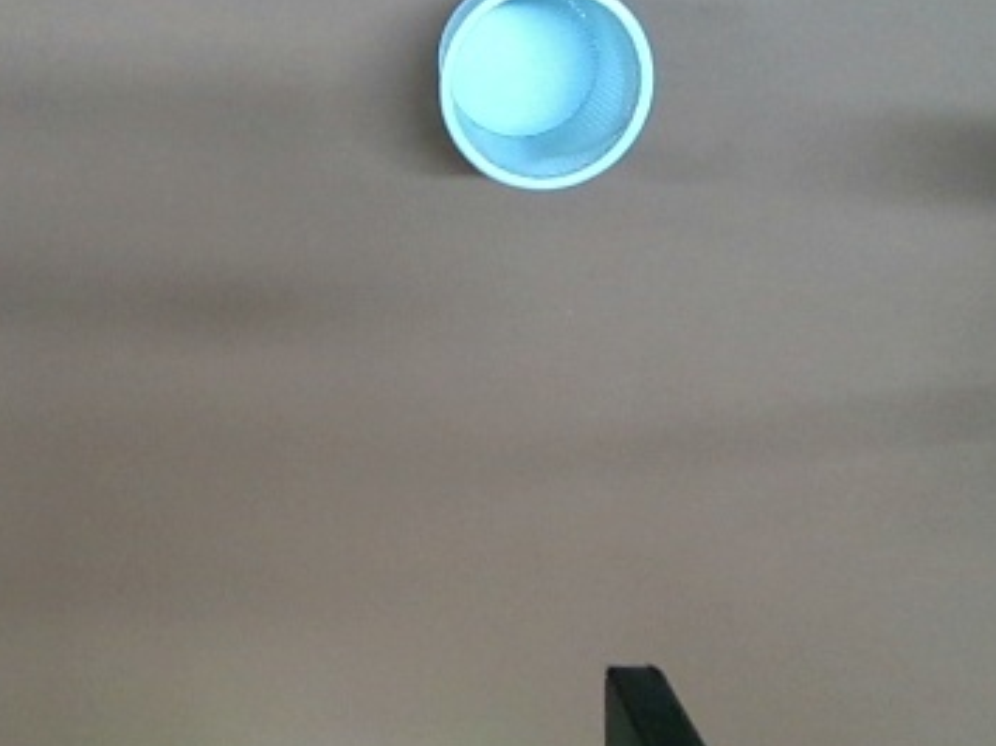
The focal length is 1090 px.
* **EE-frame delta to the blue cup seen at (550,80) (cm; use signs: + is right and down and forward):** [11.0, -12.0, 39.8]
